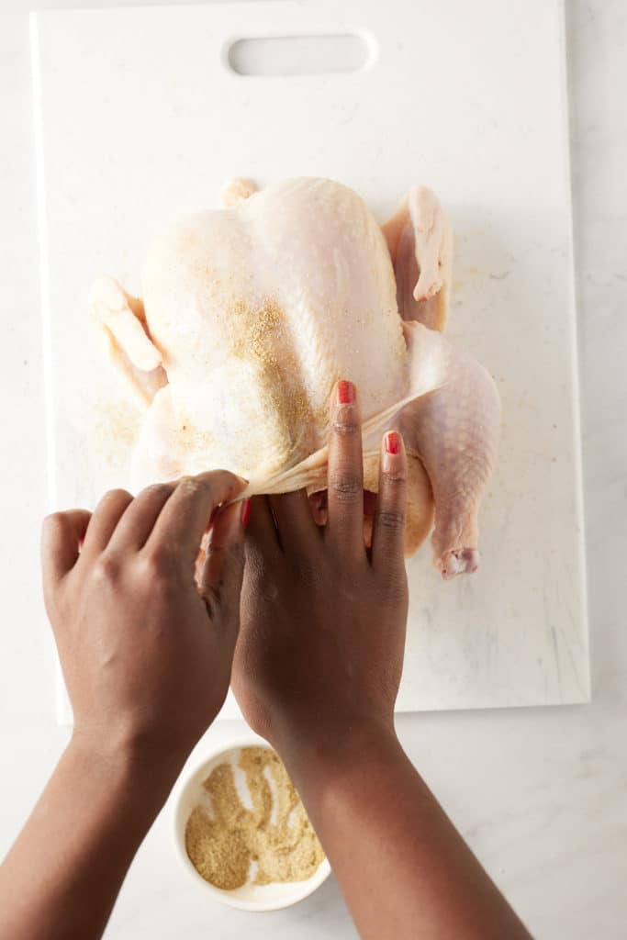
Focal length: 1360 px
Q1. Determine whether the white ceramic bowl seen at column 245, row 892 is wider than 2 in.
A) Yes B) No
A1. A)

